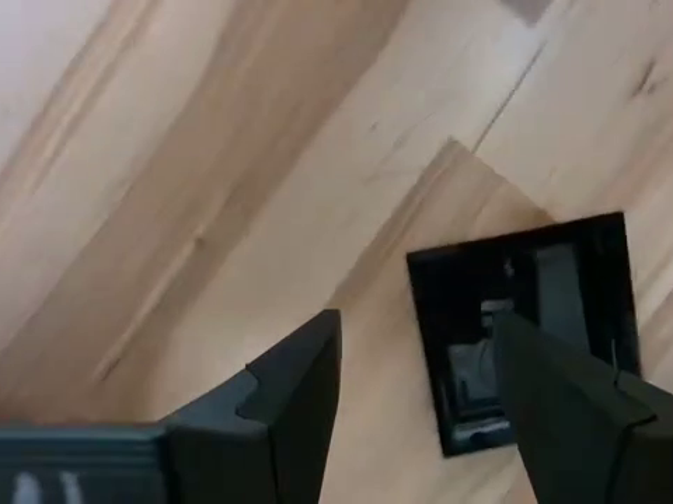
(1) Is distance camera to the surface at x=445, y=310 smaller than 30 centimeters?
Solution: Yes
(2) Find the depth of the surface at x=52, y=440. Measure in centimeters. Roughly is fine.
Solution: Roughly 4 centimeters
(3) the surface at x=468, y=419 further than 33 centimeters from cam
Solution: No
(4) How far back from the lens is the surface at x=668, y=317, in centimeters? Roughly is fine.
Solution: Roughly 14 centimeters
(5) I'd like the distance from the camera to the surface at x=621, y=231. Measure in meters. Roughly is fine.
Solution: Roughly 0.14 meters
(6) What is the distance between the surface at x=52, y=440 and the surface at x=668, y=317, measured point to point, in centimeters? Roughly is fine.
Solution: Roughly 17 centimeters
